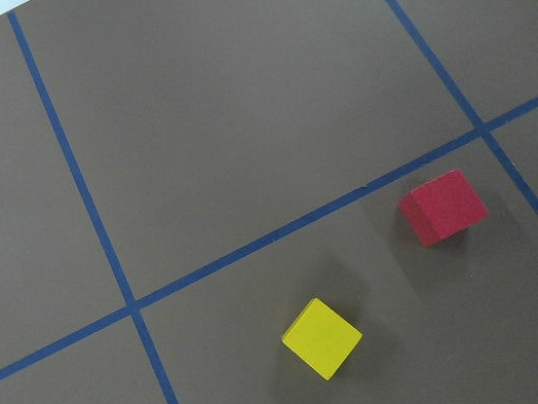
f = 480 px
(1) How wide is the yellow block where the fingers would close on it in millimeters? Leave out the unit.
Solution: 51
